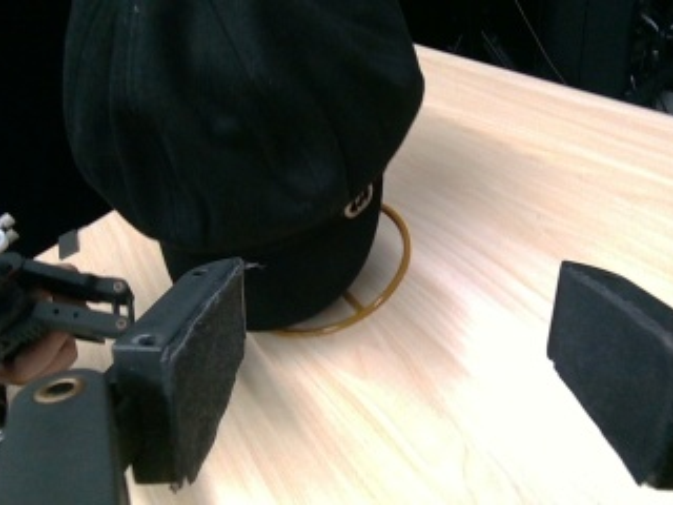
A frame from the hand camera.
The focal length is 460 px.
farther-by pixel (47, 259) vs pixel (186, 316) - 18.1 inches
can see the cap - YES
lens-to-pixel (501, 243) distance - 14.2 inches
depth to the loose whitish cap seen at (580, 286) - can't see any loose whitish cap
